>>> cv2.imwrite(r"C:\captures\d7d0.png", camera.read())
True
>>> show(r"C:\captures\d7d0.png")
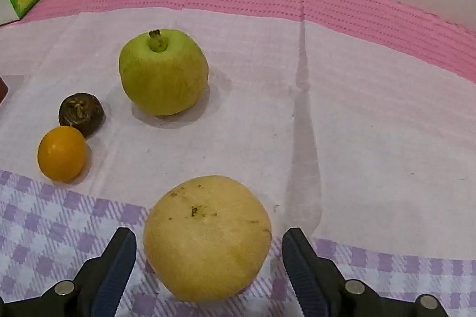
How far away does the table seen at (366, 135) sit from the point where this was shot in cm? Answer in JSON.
{"answer_cm": 19.5}
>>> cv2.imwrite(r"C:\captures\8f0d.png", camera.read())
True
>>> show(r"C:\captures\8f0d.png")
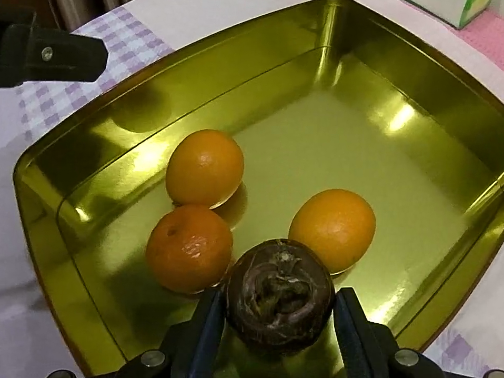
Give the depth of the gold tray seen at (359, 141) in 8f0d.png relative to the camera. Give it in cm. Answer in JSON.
{"answer_cm": 18.8}
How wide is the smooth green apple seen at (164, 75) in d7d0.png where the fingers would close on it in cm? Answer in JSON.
{"answer_cm": 6.2}
